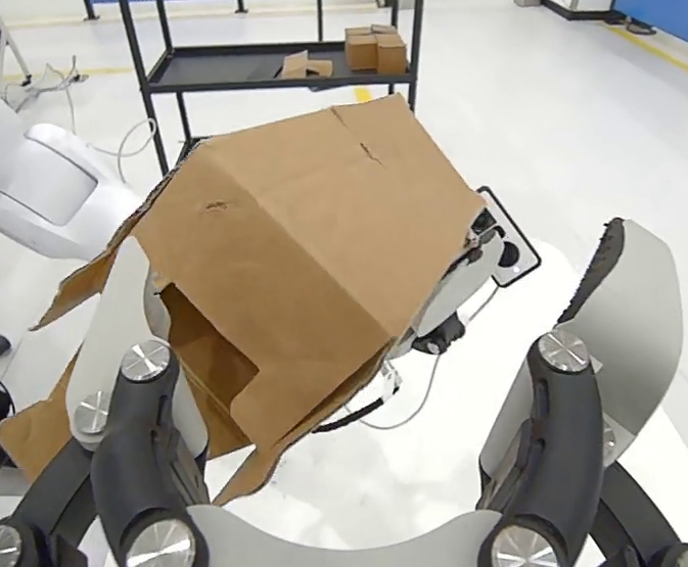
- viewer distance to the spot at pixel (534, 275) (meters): 0.73
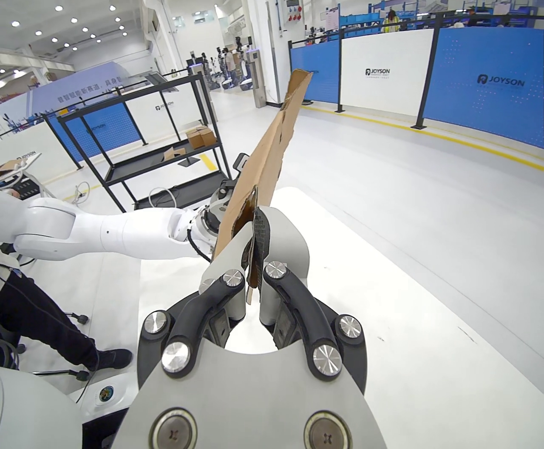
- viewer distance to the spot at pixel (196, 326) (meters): 0.07
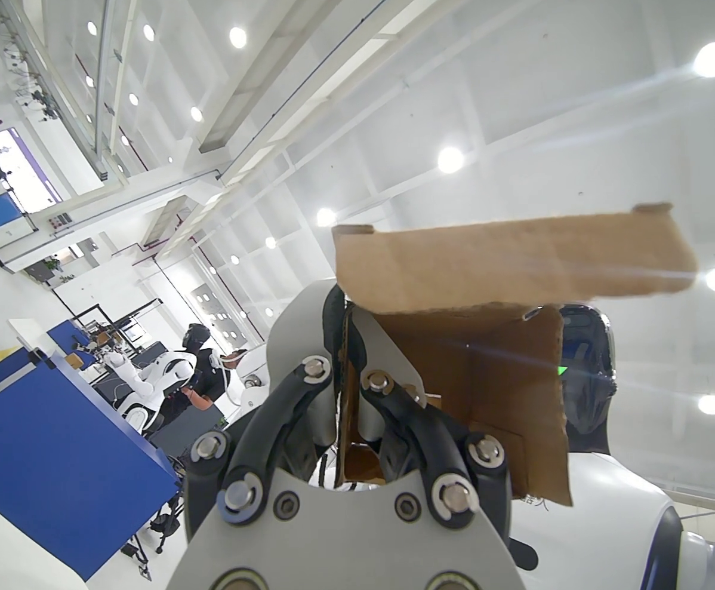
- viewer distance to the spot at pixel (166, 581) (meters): 1.93
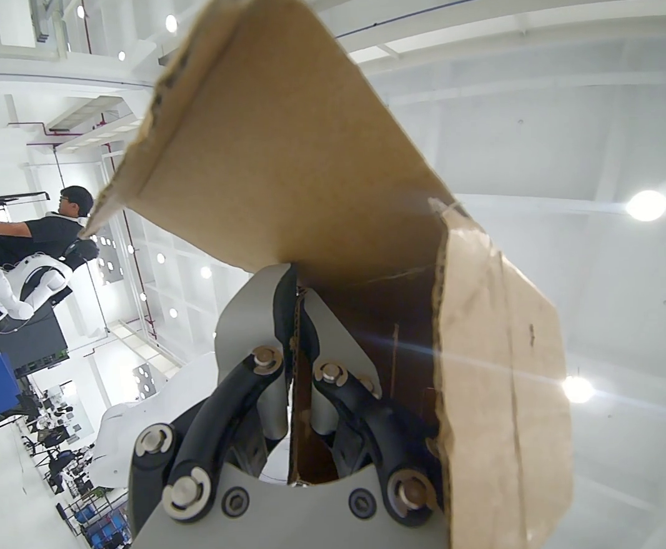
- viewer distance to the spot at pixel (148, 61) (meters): 5.56
